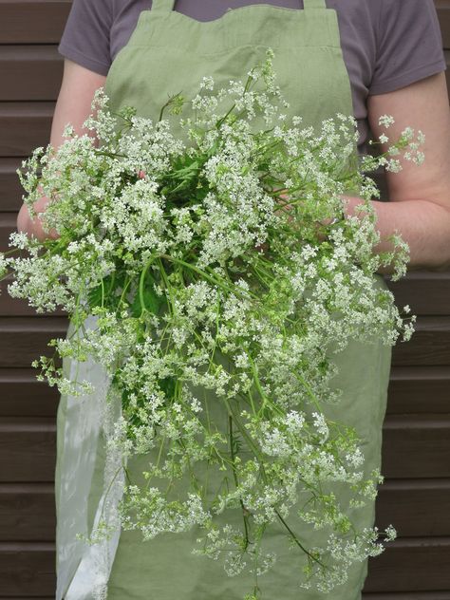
* **width of the white lace ribbon:** 0.08 m
